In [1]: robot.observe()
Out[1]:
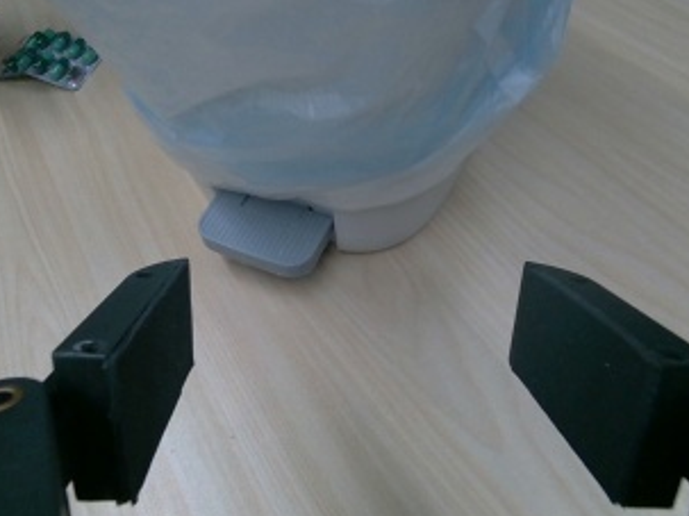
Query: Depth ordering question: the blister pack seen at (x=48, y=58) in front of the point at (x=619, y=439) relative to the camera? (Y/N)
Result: N
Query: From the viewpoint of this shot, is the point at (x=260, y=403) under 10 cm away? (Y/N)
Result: N
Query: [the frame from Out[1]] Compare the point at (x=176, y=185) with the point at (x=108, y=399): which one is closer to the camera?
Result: The point at (x=108, y=399)
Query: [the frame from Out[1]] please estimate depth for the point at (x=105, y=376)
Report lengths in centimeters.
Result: 6.4 cm
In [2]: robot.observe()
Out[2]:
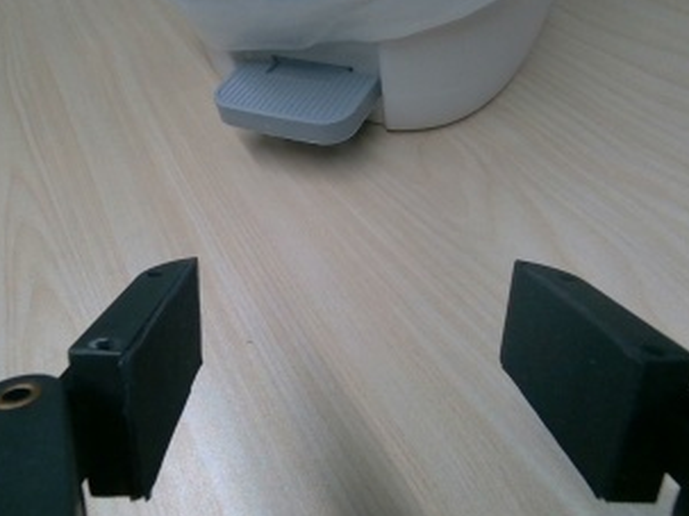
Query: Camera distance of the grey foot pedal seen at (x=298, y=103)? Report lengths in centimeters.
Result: 19.9 cm
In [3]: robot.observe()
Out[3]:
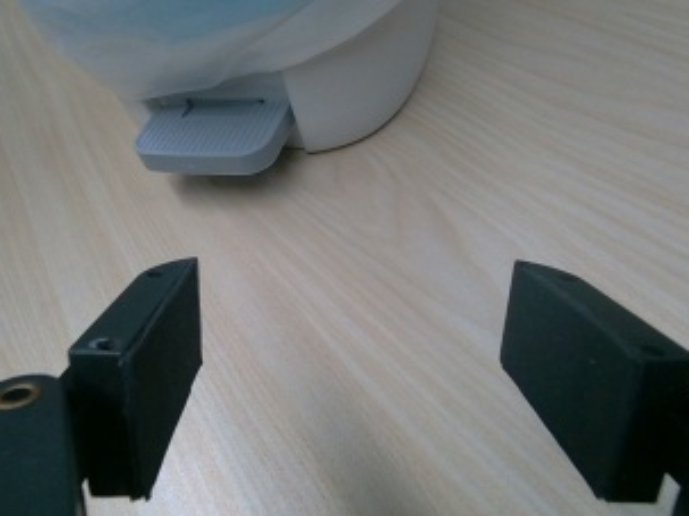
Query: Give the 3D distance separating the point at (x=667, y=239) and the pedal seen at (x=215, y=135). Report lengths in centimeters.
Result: 17.6 cm
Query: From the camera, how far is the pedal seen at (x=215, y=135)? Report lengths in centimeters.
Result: 20.7 cm
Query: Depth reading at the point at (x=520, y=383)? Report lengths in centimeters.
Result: 10.0 cm
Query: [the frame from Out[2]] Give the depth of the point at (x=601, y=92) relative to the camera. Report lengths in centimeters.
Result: 22.8 cm
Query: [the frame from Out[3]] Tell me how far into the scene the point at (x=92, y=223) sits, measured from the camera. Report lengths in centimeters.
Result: 22.7 cm
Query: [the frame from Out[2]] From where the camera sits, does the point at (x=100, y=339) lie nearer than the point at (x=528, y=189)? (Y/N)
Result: Y
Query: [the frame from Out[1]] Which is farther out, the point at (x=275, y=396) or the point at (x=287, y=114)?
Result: The point at (x=275, y=396)
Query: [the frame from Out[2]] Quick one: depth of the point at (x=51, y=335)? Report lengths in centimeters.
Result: 18.1 cm
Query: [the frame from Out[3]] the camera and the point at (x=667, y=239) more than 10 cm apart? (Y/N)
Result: Y
